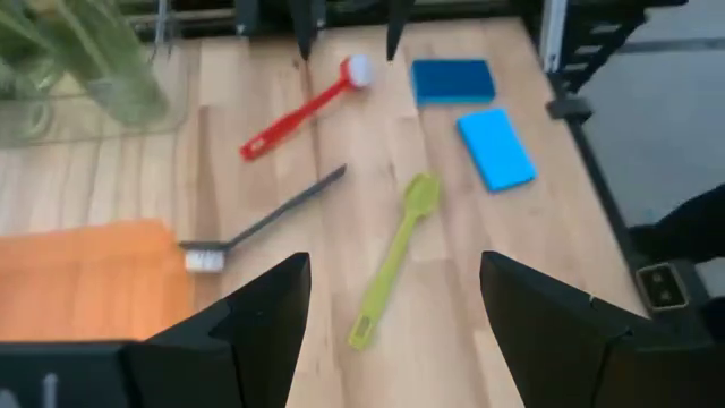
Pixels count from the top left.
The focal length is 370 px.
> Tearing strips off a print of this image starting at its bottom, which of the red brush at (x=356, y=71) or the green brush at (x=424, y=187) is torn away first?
The green brush
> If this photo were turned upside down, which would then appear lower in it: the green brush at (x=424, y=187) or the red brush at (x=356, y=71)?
The red brush
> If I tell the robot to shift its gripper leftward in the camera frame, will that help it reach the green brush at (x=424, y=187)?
No
